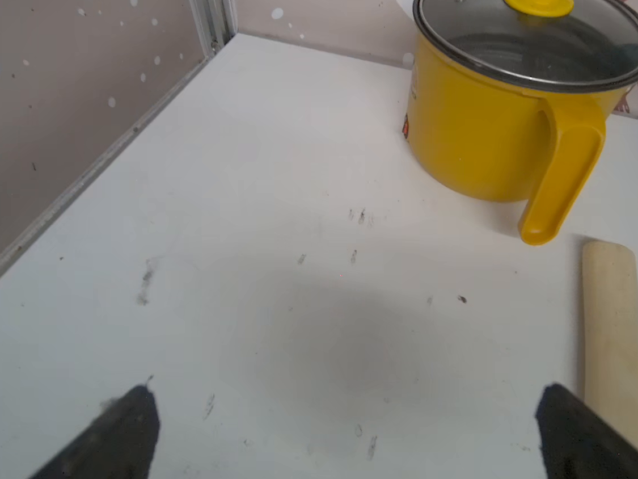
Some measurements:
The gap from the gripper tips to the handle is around 0.226 meters.
